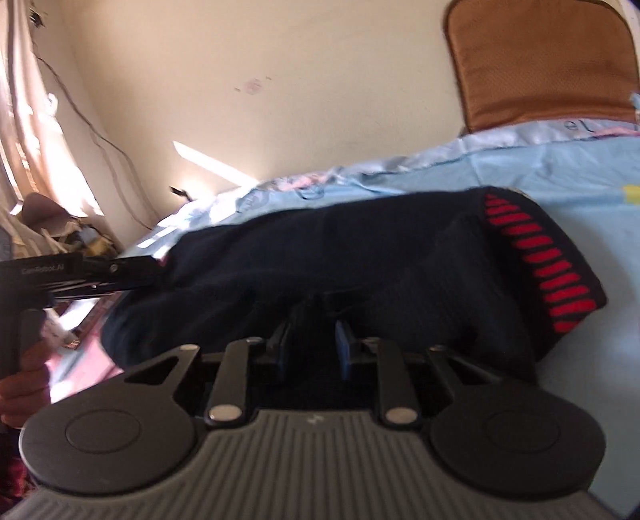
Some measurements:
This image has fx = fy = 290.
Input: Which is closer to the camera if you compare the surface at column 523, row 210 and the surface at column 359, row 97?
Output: The surface at column 523, row 210
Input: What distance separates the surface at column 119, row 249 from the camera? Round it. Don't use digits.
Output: Seventy-seven centimetres
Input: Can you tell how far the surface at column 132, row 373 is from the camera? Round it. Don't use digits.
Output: Seven centimetres
